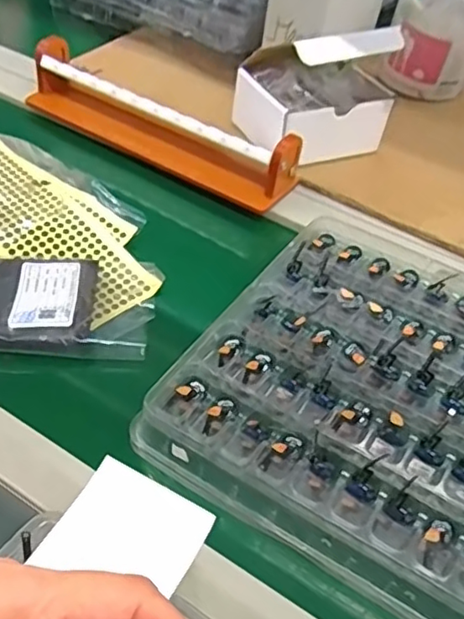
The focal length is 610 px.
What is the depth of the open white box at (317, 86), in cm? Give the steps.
Endpoints: (233, 95), (394, 95)
True size: about 15.3 cm
Apparent size = 394 - 233 = 161 px
Depth = focal length * true size / apparent size = 610 * 15.3 / 161 = 58.0 cm
